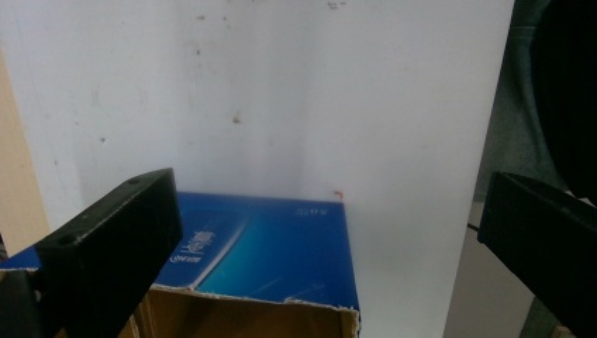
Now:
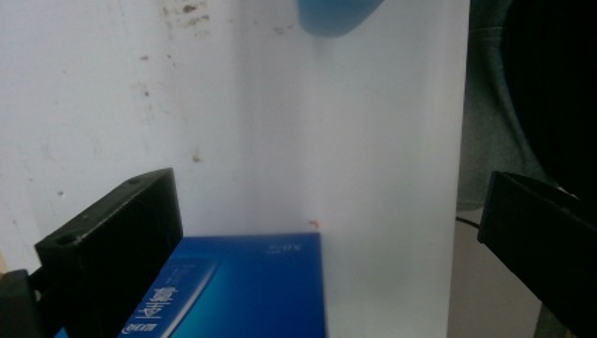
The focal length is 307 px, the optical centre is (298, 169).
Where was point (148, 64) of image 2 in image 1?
[204, 23]
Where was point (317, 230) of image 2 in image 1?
[341, 200]
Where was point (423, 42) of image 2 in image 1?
[465, 31]
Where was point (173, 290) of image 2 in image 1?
[212, 235]
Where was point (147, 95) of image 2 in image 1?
[198, 53]
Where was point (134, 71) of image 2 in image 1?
[189, 29]
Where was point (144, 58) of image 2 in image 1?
[200, 17]
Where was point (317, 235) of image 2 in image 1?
[341, 205]
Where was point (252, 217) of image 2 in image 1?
[282, 181]
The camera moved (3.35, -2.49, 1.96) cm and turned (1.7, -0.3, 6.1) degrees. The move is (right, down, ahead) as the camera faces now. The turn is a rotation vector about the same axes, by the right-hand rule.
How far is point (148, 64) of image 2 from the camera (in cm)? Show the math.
Match in image 1: (204, 23)
Lens distortion: small
Corrected for the turn = (204, 23) rotated by (-1.7, 0.3, -6.1) degrees = (193, 45)
Parallax in x = 193 - 148 = 45 px
Pixels from centre = 193 - 298 = -105 px
Depth = (focal length · move right - pixels from centre · move ahead) / parallax = (307 · 3.35 - (-105) · 1.96) / 45 = (1028.45 - (-205.8)) / 45 = 1234.25 / 45 = 27.4 cm
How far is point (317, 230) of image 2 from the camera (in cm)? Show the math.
Match in image 1: (341, 200)
Lens distortion: small
Corrected for the turn = (341, 200) rotated by (-1.7, 0.3, -6.1) degrees = (346, 204)
Parallax in x = 346 - 317 = 29 px
Pixels from centre = 346 - 298 = 48 px
Depth = (focal length · move right - pixels from centre · move ahead) / parallax = (307 · 3.35 - 48 · 1.96) / 29 = (1028.45 - 94.08) / 29 = 934.37 / 29 = 32.2 cm
